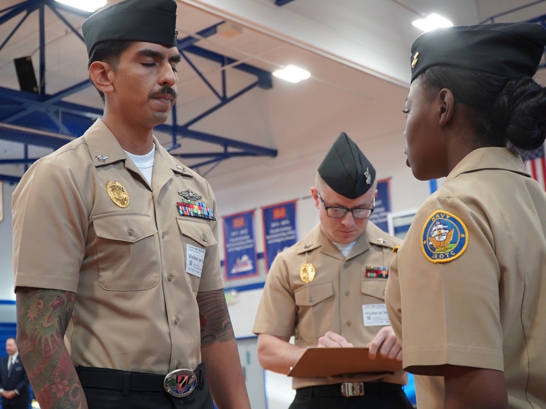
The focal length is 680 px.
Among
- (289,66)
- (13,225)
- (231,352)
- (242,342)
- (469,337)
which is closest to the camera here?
(469,337)

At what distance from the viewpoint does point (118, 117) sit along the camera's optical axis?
6.67ft

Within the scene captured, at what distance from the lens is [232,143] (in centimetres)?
1358

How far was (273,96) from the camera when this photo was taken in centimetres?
1419

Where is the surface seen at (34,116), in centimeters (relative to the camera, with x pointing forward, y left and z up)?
(1226, 431, 159)

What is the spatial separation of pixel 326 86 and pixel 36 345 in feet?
39.0

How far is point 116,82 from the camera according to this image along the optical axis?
78.7 inches

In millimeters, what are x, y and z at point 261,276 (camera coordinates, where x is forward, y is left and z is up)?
(14172, 232, -1508)

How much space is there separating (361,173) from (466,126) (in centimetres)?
204

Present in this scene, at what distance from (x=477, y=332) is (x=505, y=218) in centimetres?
25

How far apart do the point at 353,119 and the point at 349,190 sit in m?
9.64

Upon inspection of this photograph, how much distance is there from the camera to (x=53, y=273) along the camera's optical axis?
1.67 meters

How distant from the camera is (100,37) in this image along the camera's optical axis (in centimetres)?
201

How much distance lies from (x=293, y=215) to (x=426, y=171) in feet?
39.6

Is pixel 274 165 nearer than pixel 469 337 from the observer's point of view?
No

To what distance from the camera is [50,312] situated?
1657 millimetres

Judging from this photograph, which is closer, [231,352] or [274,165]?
[231,352]

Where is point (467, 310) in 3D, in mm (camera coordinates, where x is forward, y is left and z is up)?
(1300, -374, -205)

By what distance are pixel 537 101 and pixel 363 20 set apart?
8508 millimetres

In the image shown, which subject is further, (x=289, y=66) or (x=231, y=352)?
(x=289, y=66)

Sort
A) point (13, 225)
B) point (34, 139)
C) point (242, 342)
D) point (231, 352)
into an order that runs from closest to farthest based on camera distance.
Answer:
point (13, 225) < point (231, 352) < point (34, 139) < point (242, 342)

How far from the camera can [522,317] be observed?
4.57 ft

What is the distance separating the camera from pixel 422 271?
1.36 m
